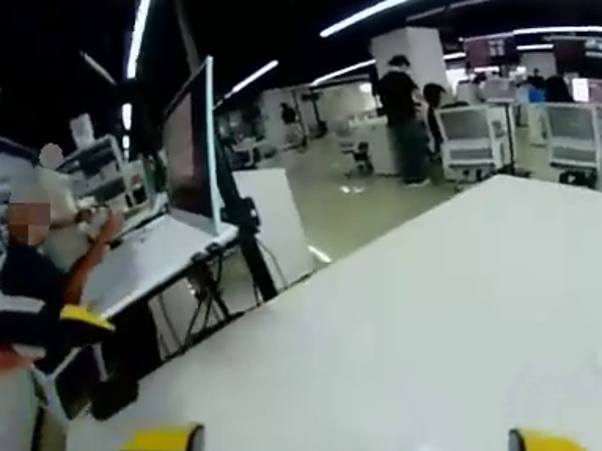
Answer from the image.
Say the depth of the spot at (579,113). (in m) Round it. Leave out the unit.
1.6

Length of the straight line joining the spot at (473,335) and the spot at (368,30), in m? Round it. Leave out the unit.
6.0

in the picture how much farther away the spot at (389,145) is than the spot at (385,307)
(in m) Round it. Leave out the unit.
3.5

Say whether the spot at (407,403) sits closer to the lens than the spot at (368,30) does. Write 1 for yes and 0 for no.
1

which one is more distant the spot at (99,134) or the spot at (473,335)
spot at (99,134)

